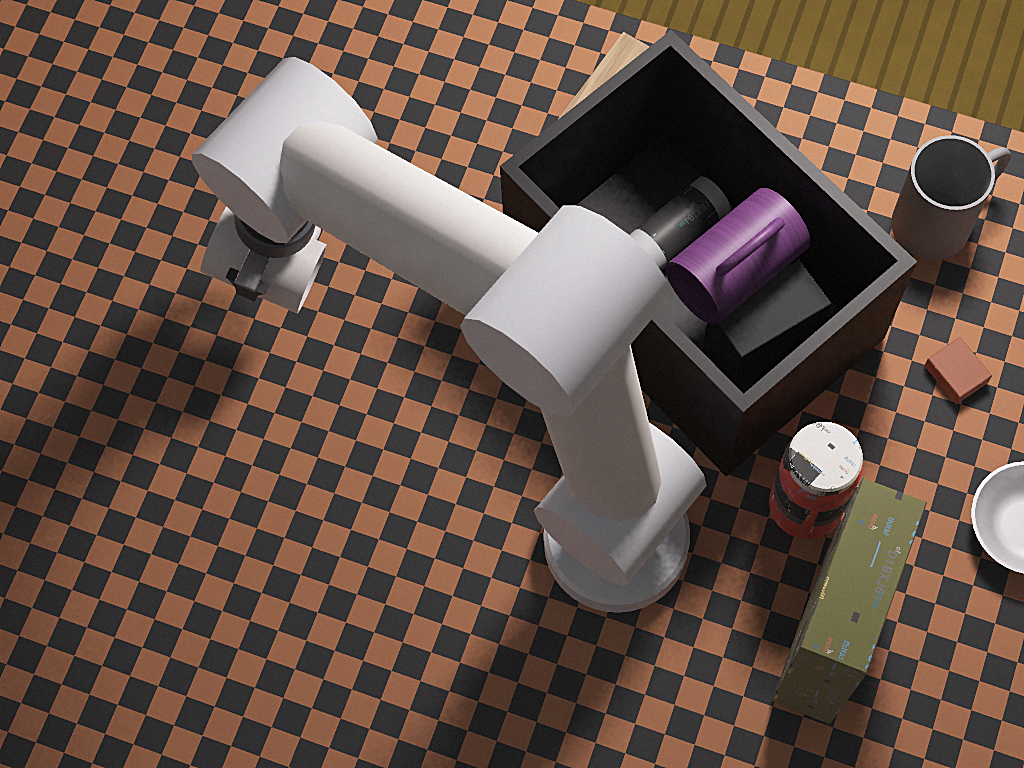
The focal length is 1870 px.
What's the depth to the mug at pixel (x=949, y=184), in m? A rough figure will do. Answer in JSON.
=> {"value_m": 1.7}
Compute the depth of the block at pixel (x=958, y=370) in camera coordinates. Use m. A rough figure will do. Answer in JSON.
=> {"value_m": 1.7}
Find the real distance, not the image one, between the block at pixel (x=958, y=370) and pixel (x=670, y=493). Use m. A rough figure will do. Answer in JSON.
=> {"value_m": 0.3}
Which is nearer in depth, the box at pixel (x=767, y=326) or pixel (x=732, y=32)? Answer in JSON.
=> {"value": "box at pixel (x=767, y=326)"}
